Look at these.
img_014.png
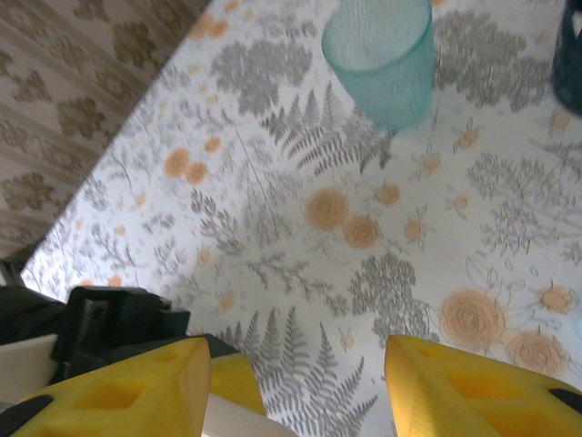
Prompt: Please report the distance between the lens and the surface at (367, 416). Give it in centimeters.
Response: 26cm.

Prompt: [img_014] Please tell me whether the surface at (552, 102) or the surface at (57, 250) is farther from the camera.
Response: The surface at (57, 250).

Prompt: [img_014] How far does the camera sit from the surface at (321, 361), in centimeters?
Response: 29cm.

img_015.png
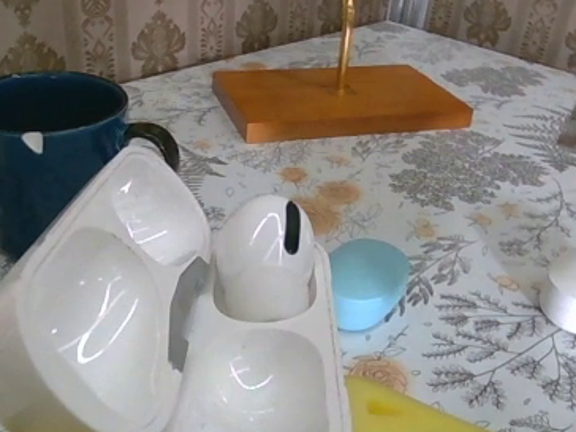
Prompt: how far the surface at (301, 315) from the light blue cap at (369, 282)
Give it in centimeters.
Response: 25cm.

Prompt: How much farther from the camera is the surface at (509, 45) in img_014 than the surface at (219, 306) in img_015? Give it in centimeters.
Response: 22cm.

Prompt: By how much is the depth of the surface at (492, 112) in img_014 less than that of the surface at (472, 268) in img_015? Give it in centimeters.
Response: 9cm.

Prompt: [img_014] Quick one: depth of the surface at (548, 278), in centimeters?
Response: 24cm.

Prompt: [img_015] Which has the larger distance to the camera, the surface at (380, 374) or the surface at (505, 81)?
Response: The surface at (505, 81).

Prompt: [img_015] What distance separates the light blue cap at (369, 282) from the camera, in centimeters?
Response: 32cm.

